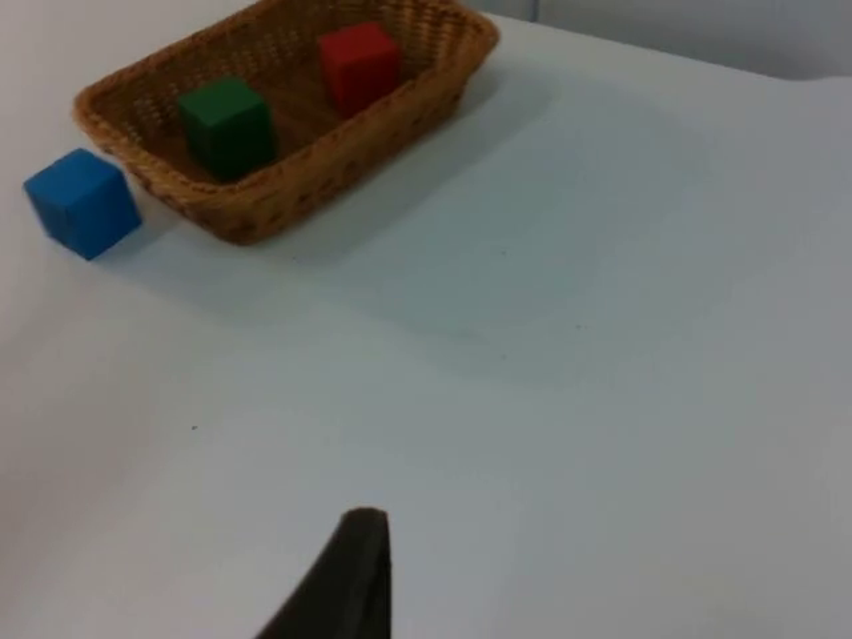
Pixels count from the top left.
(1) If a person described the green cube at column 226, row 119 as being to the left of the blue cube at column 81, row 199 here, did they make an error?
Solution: yes
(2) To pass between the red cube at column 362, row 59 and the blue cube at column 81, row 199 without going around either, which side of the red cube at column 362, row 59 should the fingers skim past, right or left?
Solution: left
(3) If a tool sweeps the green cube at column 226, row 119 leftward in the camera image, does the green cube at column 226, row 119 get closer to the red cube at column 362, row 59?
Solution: no
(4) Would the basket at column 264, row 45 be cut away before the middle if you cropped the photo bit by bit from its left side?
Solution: yes
